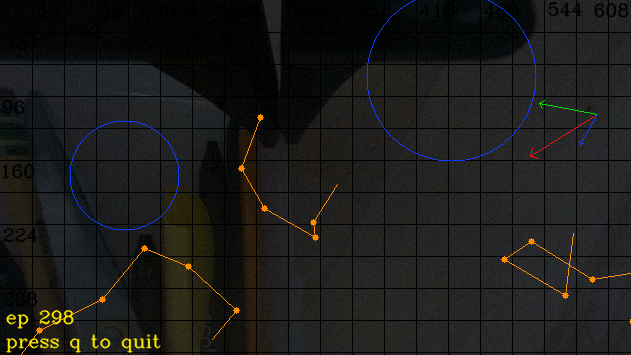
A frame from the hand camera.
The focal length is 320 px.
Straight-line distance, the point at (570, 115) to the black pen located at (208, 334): 14.6 cm.
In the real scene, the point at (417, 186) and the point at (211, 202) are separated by 7.0 cm, point to point.
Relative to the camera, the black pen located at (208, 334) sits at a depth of 10.1 cm.
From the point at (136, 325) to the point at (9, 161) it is 6.3 cm.
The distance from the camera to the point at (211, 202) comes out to 10.5 cm.
